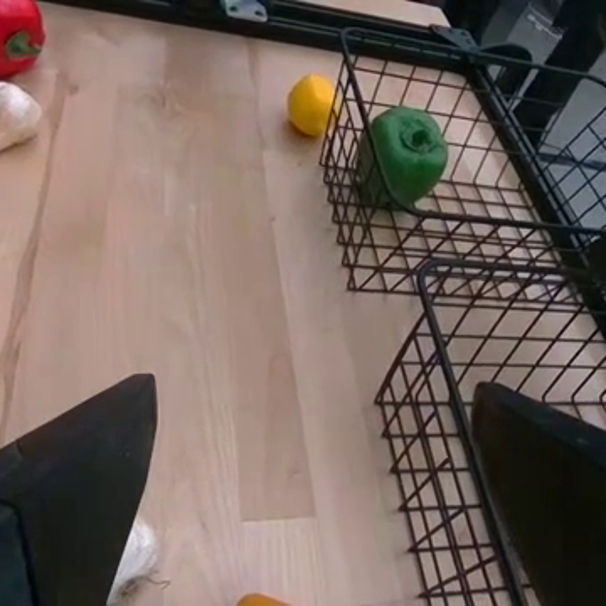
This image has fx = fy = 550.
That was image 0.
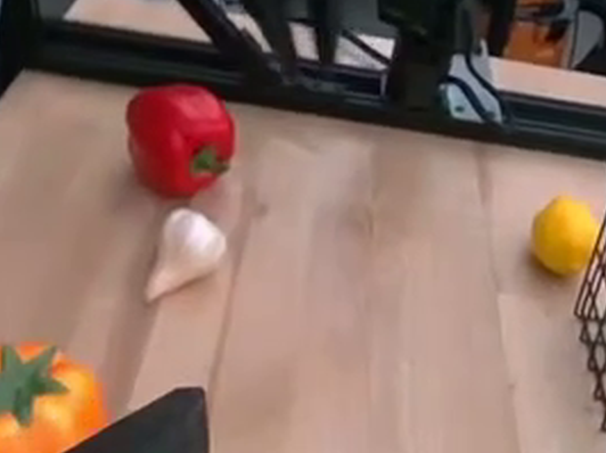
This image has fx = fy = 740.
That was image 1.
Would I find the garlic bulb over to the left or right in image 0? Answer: Left
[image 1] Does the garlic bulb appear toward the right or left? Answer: Left
